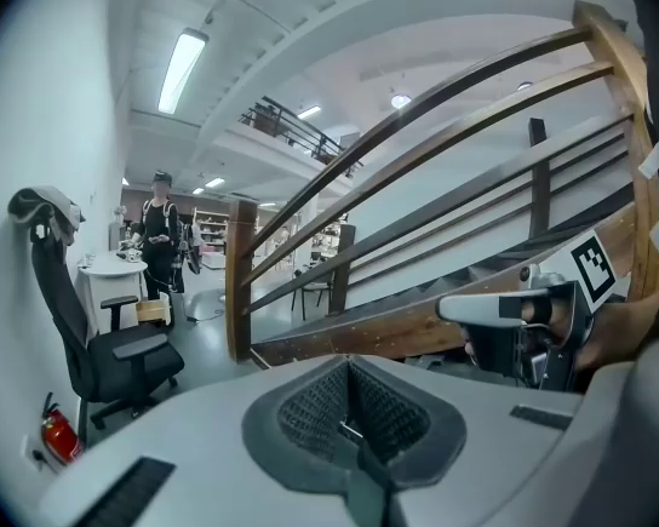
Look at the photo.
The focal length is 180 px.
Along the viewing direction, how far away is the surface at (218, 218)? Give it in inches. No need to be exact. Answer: 225 inches
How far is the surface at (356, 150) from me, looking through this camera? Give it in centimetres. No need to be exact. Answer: 68 centimetres
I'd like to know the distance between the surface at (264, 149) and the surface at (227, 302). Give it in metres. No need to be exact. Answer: 2.96 metres
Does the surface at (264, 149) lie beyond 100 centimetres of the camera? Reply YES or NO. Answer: YES
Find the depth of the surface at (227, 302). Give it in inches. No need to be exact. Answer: 54 inches
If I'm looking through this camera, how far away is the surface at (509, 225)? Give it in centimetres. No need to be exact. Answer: 126 centimetres
